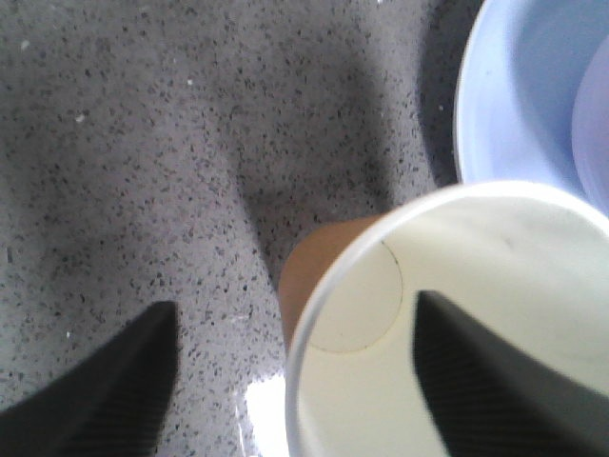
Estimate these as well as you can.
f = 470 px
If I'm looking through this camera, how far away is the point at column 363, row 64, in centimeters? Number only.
22.3
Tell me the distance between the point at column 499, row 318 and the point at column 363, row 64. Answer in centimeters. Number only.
13.4
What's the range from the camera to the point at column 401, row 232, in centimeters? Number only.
19.5
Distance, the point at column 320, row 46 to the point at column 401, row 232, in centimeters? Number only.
9.5
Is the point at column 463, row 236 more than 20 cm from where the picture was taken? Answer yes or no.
No.
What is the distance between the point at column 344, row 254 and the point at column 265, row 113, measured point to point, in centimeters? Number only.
13.8
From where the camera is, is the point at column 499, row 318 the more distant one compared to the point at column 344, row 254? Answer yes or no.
Yes.
